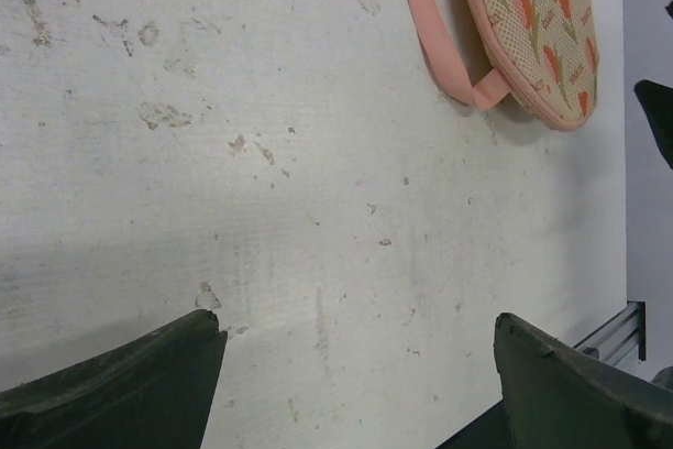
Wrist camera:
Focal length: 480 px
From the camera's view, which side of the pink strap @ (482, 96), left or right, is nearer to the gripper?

Left

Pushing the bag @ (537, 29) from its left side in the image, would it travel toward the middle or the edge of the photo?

The edge

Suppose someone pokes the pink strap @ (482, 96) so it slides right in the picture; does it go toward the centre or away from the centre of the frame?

Away from the centre

